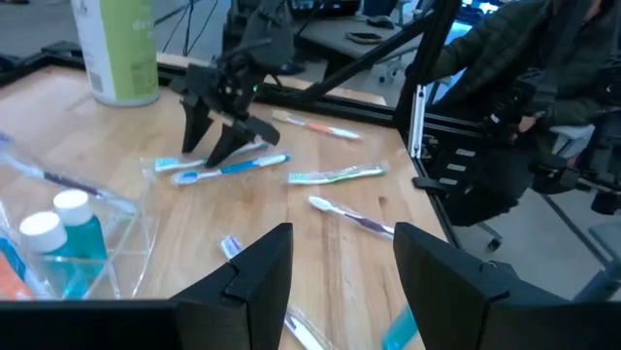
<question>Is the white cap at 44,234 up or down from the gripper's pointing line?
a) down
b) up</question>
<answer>a) down</answer>
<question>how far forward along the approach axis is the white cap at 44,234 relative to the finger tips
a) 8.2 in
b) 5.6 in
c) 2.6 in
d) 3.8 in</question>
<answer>d) 3.8 in</answer>
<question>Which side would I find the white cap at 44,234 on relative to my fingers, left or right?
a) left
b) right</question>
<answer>a) left</answer>
